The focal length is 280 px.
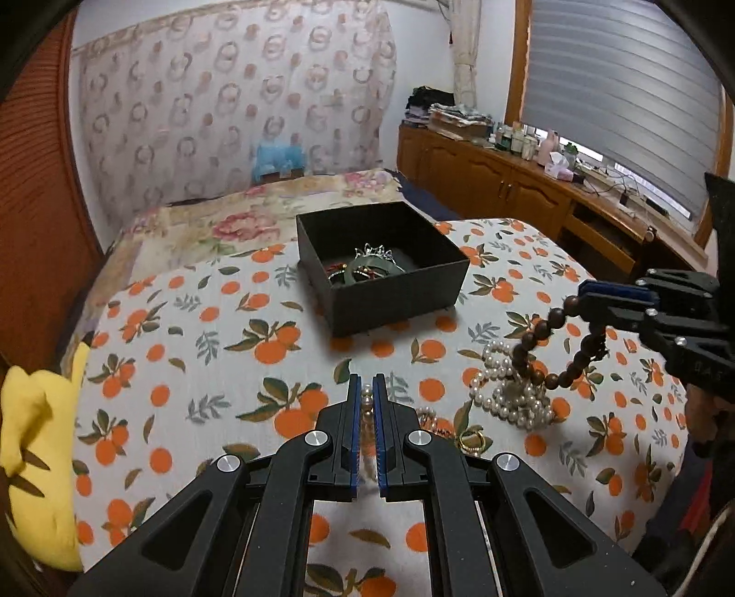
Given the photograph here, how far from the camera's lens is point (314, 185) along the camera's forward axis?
125.0cm

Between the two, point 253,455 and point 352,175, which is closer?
point 253,455

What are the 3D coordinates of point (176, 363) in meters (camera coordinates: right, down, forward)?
(-0.167, 0.044, 0.203)

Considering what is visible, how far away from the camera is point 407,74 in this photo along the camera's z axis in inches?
63.65

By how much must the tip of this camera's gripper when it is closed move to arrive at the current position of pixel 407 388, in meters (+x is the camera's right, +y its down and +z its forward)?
(0.030, 0.023, 0.076)

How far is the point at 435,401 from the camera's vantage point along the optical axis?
20.0 cm

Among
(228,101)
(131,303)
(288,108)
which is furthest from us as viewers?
(288,108)

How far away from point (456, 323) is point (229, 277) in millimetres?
243

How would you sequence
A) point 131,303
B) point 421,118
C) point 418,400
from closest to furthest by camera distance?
1. point 418,400
2. point 131,303
3. point 421,118

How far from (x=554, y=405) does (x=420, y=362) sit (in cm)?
12.8

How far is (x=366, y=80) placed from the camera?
154.5cm

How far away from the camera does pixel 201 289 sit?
0.886 ft

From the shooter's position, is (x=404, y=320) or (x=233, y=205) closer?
(x=404, y=320)

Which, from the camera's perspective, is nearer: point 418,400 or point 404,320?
point 418,400

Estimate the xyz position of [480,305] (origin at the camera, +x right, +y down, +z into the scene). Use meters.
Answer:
(0.118, -0.008, 0.280)

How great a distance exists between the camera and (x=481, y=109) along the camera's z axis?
1590mm

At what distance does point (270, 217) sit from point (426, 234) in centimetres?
90.6

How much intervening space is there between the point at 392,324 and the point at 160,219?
1261mm

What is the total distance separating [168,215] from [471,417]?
1.373 m

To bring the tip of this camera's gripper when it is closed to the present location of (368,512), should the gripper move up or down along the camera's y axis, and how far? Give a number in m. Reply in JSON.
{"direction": "down", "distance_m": 0.086}

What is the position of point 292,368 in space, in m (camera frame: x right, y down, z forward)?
(-0.058, 0.044, 0.213)

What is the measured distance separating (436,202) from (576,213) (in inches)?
27.47

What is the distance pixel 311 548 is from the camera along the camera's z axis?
121 millimetres

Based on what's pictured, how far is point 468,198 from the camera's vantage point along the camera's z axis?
1590 mm

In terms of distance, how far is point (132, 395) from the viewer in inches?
6.80

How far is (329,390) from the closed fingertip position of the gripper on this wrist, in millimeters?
80

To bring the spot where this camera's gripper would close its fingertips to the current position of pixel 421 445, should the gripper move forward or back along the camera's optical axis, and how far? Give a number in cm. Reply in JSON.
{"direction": "back", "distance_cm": 5.5}
